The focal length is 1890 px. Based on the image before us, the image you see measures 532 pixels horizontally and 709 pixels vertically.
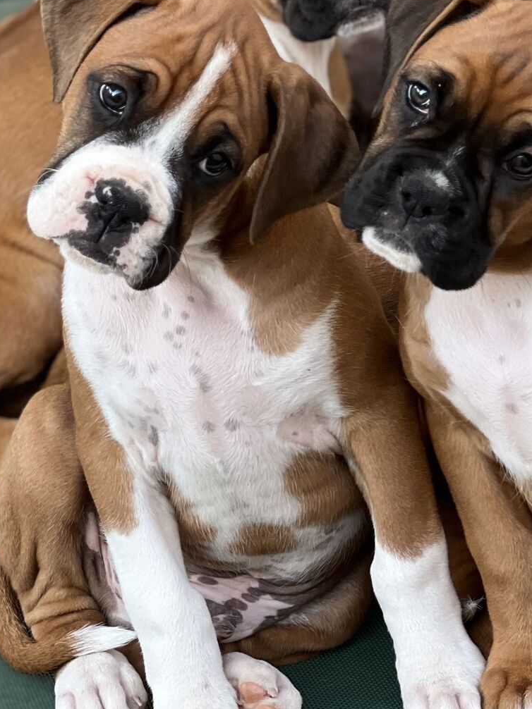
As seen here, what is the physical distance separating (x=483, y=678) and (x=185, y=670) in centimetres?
43

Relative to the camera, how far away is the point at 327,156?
260cm

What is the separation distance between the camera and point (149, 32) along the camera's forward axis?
8.47ft

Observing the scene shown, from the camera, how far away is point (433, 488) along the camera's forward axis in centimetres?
295

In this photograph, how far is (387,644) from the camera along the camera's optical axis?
303 centimetres

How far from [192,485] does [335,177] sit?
55 cm

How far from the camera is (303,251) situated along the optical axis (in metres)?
2.77

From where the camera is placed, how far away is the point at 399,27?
2638 millimetres

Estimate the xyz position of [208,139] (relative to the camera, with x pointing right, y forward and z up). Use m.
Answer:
(-0.08, 2.52, 0.29)

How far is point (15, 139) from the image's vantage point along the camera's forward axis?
3.46 meters

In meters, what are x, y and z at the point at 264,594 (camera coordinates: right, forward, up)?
(0.00, 3.04, -0.38)

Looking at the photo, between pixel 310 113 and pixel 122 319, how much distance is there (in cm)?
44

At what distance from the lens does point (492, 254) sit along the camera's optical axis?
2.47 meters

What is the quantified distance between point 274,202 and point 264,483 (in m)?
0.50

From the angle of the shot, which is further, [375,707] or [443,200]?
[375,707]

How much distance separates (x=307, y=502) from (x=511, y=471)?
0.32 metres

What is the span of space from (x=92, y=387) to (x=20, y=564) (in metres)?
0.35

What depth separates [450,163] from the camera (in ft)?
7.99

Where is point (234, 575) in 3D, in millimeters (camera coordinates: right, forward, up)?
(-50, 3046, -354)

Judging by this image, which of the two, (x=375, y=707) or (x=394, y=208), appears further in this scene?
(x=375, y=707)

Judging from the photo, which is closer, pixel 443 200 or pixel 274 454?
pixel 443 200
